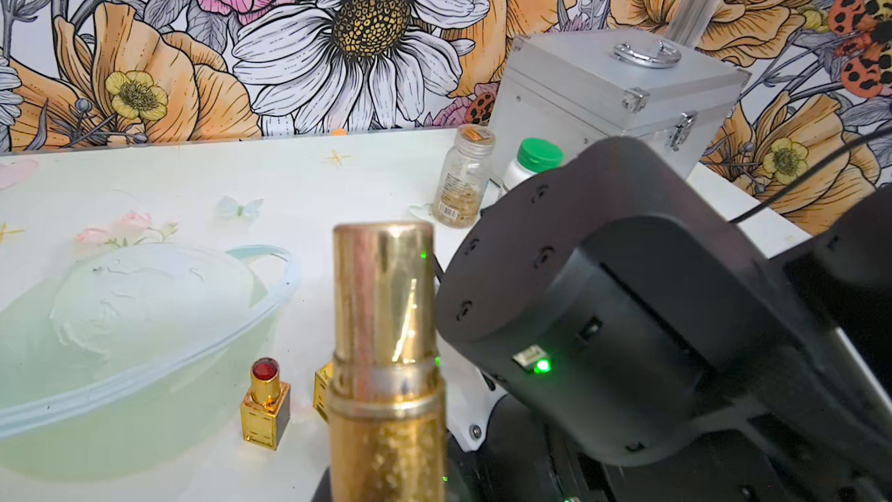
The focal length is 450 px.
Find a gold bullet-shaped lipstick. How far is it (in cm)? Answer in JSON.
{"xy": [383, 475], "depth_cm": 6.8}
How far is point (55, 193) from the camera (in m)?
0.430
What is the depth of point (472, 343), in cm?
10.8
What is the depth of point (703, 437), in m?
0.124
